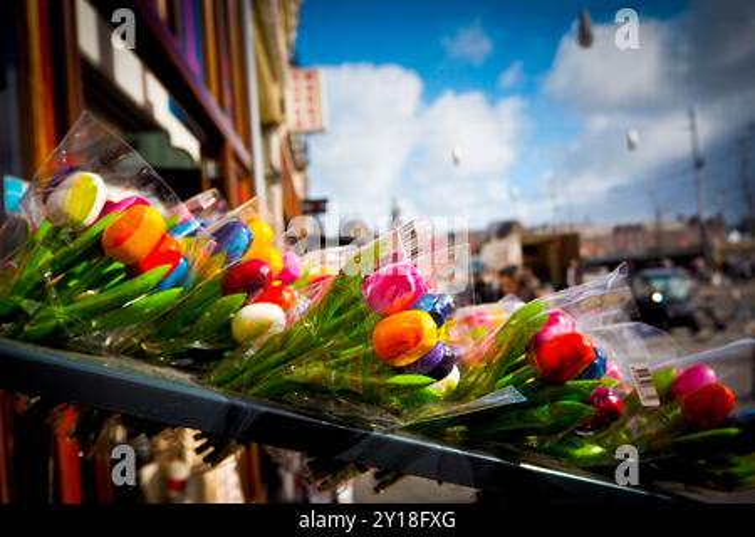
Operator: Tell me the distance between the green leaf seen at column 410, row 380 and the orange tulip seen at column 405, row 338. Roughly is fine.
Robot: 4 centimetres
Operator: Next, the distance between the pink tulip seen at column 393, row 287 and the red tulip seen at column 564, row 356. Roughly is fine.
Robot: 17 centimetres
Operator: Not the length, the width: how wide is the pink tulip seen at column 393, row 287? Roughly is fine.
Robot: 4 centimetres
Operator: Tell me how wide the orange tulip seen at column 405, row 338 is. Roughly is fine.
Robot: 5 centimetres
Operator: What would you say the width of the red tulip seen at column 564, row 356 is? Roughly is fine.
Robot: 4 centimetres
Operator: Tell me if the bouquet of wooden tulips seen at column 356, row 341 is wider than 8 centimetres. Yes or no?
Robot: yes
